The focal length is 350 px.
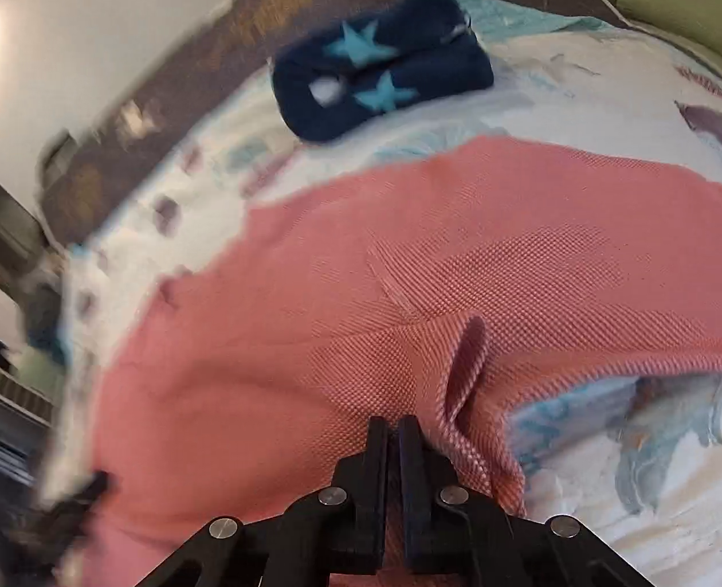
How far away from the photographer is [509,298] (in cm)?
11.3

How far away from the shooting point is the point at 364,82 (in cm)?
27.2

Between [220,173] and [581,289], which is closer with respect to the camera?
[581,289]

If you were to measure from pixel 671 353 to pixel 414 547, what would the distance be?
3.63 inches

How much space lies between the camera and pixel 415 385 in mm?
114

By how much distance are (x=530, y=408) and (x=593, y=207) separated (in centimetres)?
9.0

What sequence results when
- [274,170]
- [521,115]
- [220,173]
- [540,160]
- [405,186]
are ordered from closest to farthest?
[540,160], [405,186], [521,115], [274,170], [220,173]

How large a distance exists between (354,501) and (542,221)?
120 millimetres

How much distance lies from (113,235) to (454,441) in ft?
3.940

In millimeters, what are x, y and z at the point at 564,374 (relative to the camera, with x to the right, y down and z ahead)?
(58, 22, 88)

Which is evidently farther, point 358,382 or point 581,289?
point 358,382

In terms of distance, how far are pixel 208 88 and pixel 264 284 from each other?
0.924 meters

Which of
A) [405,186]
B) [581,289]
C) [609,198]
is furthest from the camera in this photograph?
[405,186]

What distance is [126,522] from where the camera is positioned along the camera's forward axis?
158mm

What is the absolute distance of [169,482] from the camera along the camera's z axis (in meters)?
0.165

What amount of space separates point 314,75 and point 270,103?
1.505 feet

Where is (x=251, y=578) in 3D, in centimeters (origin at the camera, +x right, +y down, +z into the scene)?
(-2.7, 6.2, 5.7)

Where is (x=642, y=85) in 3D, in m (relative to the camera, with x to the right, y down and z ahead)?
(0.267, -0.224, 0.223)

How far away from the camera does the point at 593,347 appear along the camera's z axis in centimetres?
9.1

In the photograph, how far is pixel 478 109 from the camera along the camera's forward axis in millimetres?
236

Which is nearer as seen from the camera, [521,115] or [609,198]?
[609,198]

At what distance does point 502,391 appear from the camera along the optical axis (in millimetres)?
97

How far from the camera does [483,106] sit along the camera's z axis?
0.236 m
